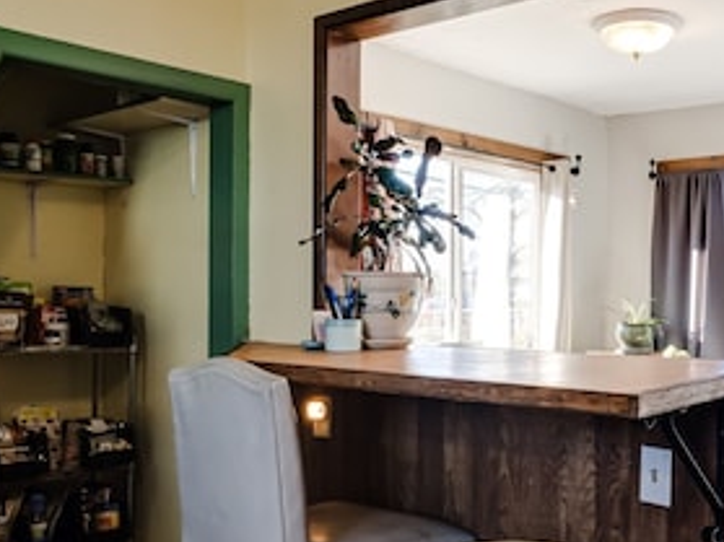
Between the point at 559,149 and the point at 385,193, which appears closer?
the point at 385,193

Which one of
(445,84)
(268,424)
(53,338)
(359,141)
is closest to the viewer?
(268,424)

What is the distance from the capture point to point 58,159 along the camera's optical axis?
320 cm

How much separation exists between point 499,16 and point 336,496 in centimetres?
228

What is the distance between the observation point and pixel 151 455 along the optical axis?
324cm

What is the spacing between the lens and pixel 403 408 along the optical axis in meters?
2.30

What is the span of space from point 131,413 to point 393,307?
1.44m

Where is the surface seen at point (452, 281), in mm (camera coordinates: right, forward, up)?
(514, 4644, -59)

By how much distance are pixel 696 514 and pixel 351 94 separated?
158 centimetres

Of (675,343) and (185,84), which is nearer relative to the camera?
(185,84)

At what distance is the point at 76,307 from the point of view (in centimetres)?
318

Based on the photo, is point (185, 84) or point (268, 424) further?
point (185, 84)

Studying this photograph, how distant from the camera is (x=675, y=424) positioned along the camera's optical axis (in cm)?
162

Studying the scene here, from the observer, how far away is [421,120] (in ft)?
14.6

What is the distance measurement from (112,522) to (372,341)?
1.38m

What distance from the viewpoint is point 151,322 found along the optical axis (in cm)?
323

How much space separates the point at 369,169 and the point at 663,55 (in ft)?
7.96

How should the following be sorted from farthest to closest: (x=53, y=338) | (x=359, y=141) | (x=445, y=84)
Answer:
(x=445, y=84) → (x=53, y=338) → (x=359, y=141)

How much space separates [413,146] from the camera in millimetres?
4277

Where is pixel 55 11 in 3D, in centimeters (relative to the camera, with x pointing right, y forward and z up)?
(-78, 240, 68)

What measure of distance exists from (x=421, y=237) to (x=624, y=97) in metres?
3.30

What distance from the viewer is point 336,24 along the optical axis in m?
2.48

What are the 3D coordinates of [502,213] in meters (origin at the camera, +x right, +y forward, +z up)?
(0.86, 5.06, 0.35)
